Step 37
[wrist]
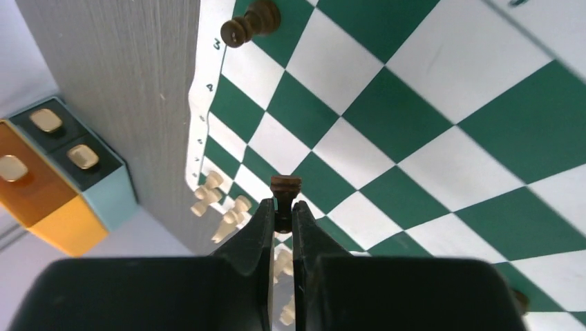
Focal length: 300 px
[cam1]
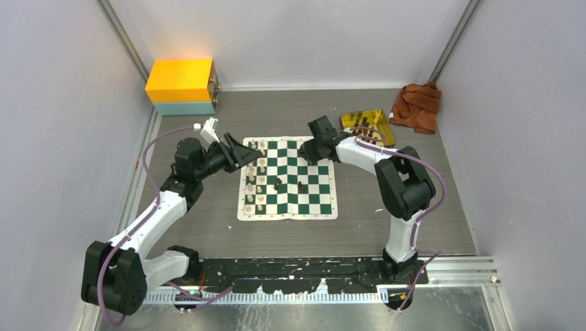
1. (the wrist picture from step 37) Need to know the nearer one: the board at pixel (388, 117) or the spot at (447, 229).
Closer: the board at pixel (388, 117)
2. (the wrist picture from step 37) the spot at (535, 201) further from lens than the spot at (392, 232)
no
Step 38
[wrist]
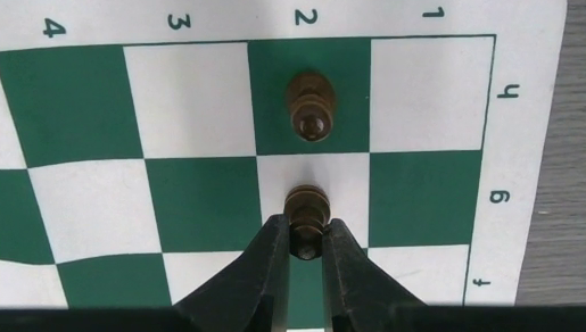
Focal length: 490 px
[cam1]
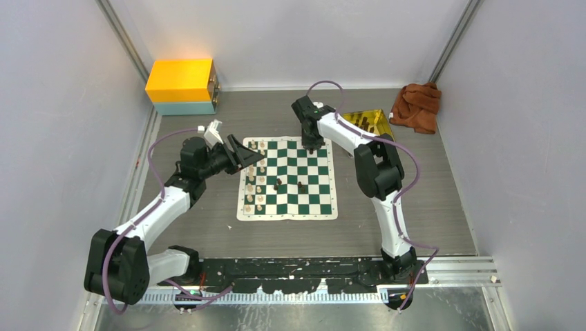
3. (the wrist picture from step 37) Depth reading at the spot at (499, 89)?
10.2 centimeters from the camera.
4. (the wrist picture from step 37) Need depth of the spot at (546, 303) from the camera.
Its depth is about 15.2 centimeters.
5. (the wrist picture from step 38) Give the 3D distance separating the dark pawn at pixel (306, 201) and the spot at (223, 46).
~5.5 centimeters
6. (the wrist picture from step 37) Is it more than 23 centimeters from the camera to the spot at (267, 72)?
no
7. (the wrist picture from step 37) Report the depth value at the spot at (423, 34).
That's 10.5 centimeters.
